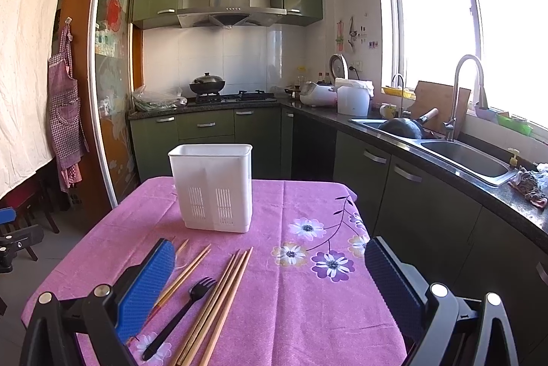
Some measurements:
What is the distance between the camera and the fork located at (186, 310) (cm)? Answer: 26.7 centimeters
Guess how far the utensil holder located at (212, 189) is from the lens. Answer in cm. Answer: 39.6 centimeters
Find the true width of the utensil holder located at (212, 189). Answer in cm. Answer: 14.1 centimeters
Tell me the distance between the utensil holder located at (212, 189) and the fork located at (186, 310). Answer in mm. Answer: 207 millimeters
